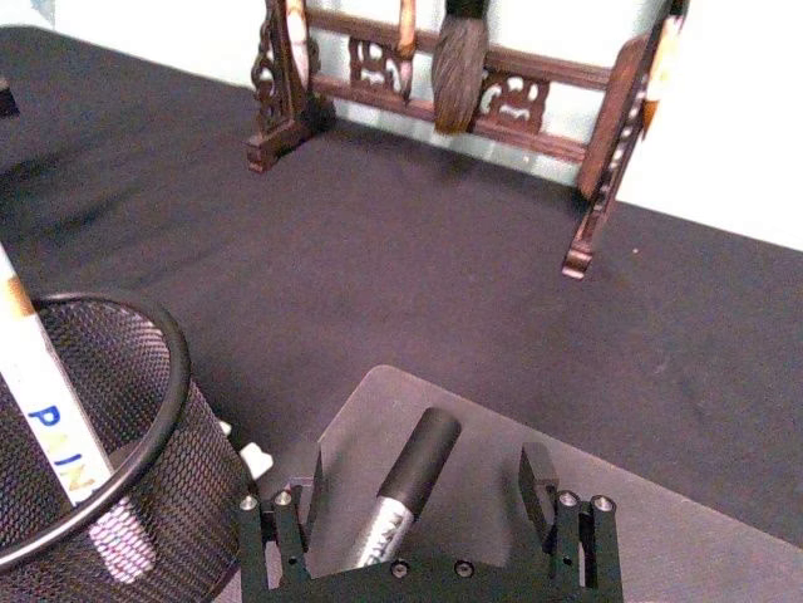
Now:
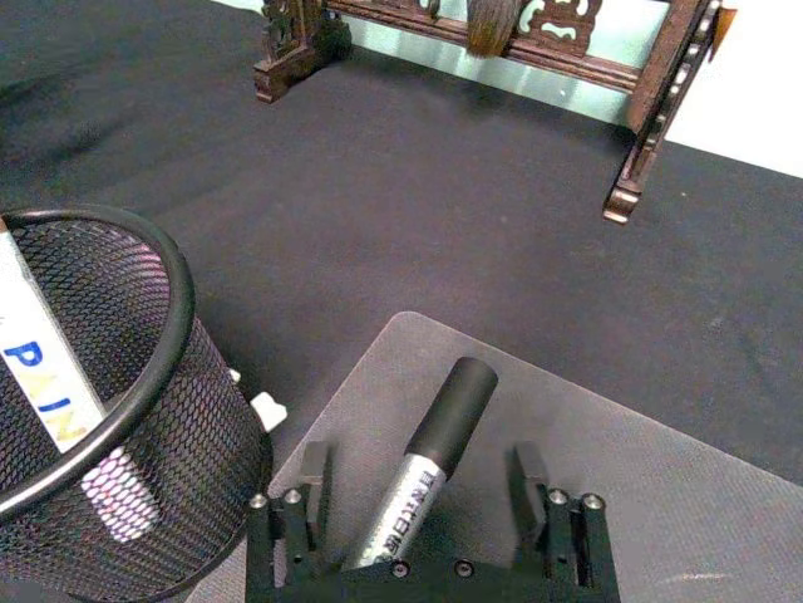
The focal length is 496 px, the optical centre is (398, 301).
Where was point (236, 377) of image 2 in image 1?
[227, 430]
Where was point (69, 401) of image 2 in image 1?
[81, 456]
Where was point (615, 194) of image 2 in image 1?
[571, 253]
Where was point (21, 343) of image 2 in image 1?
[43, 407]
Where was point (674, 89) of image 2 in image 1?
[613, 165]
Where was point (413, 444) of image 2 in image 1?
[384, 487]
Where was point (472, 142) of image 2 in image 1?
[444, 206]
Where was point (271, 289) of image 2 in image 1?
[260, 347]
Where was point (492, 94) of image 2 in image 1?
[462, 162]
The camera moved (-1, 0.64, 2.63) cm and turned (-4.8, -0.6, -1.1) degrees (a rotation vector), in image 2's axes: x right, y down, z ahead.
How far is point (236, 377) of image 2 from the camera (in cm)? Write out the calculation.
Same point in image 1: (227, 430)
Lens distortion: small
With the camera's turn undone = (227, 430) rotated by (4.8, 0.6, 1.1) degrees = (234, 383)
Parallax in y = 383 - 377 = 6 px, too small to triangulate
Depth ≈ 21.0 cm
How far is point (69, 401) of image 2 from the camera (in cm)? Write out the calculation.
Same point in image 1: (81, 456)
Lens distortion: small
With the camera's turn undone = (81, 456) rotated by (4.8, 0.6, 1.1) degrees = (93, 405)
Parallax in x = 93 - 69 = 24 px
Pixels from centre = 93 - 398 = -305 px
Depth = (focal length * move right - pixels from centre * move ahead) / parallax = (496 * (-1) - (-305) * 2.63) / 24 = (-496 - (-802.15)) / 24 = 306.15 / 24 = 12.8 cm
